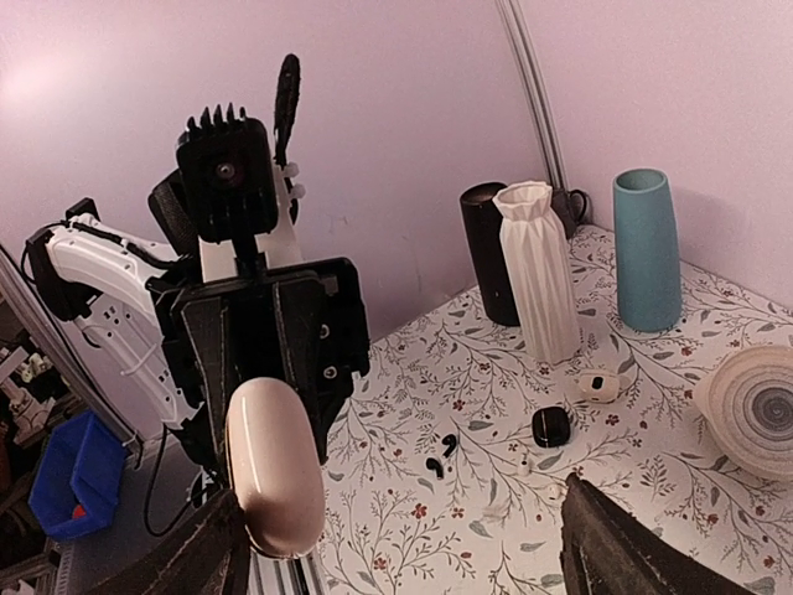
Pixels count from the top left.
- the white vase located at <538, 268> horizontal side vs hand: Right.
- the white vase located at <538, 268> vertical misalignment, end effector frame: Down 3.4 inches.
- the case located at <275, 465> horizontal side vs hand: Left.
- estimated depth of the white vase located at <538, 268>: 18.6 inches.
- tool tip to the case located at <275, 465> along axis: 0.4 inches.
